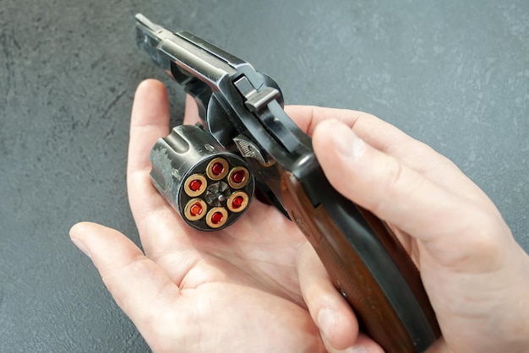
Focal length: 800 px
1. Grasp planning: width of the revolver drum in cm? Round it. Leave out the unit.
3
